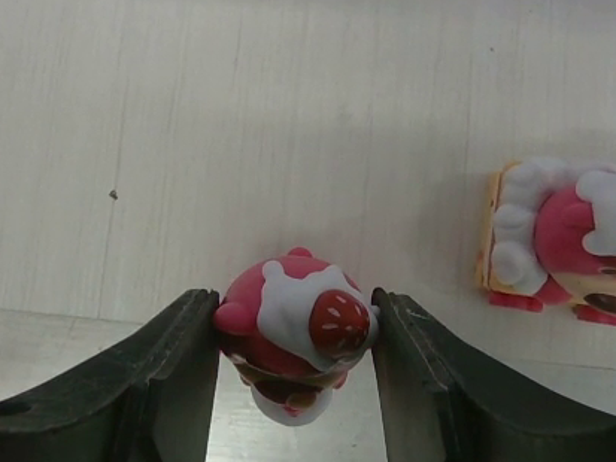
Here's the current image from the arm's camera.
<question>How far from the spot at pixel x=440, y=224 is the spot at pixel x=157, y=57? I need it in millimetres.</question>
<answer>It comes to 106 millimetres.</answer>
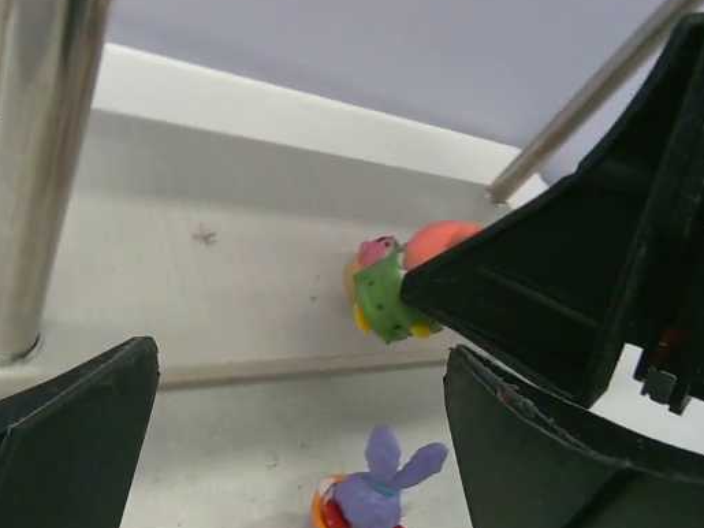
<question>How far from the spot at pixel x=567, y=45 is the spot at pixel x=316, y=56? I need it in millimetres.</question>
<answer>It comes to 378 millimetres.</answer>
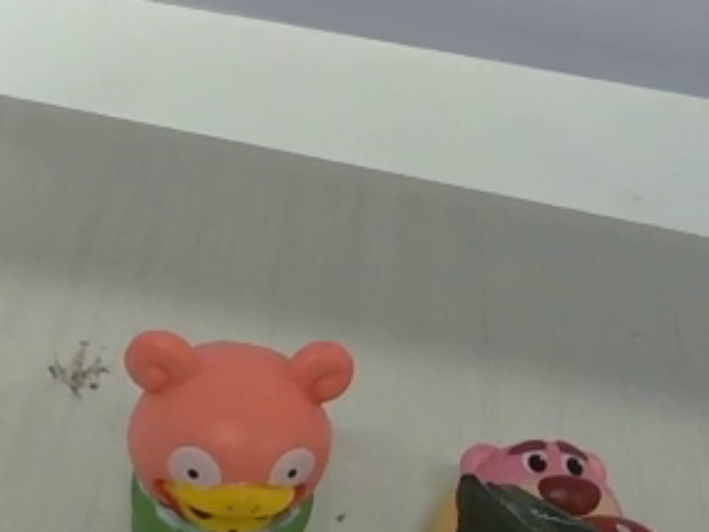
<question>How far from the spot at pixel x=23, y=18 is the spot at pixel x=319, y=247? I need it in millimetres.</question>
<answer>It comes to 248 millimetres.</answer>
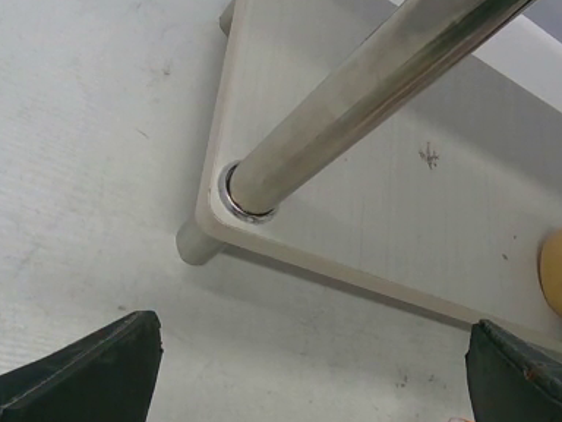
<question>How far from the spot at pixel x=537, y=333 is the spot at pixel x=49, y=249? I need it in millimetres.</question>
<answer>It comes to 276 millimetres.</answer>
